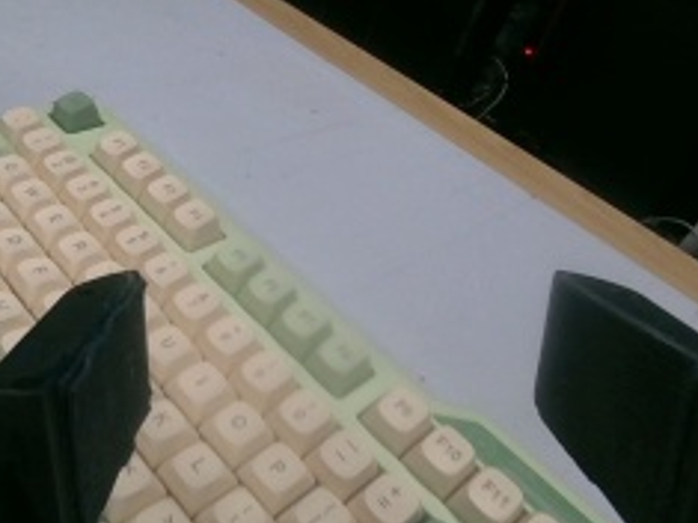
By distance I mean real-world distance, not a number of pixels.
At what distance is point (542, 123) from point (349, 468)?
179.5 cm

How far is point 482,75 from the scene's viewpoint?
1940 millimetres

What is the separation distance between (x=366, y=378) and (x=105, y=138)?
16.0 cm

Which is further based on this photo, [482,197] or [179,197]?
[482,197]

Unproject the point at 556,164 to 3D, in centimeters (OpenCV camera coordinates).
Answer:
(56.3, -26.1, 183.7)

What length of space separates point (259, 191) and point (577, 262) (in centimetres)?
19.0

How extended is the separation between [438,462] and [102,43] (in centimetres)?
37.1

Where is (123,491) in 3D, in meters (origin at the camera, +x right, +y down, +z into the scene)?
(-0.061, 0.063, 0.168)

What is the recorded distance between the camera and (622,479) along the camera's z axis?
0.271ft

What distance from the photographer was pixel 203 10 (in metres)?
0.528

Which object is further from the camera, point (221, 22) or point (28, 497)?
point (221, 22)

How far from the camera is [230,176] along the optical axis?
35.6 centimetres

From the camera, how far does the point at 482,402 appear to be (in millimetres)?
281

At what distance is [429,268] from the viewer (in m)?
0.345

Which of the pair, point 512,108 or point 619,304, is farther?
point 512,108

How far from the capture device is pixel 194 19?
510mm

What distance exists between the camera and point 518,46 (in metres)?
1.882

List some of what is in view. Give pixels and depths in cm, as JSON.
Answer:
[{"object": "keys", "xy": [259, 387], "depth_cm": 20.5}]
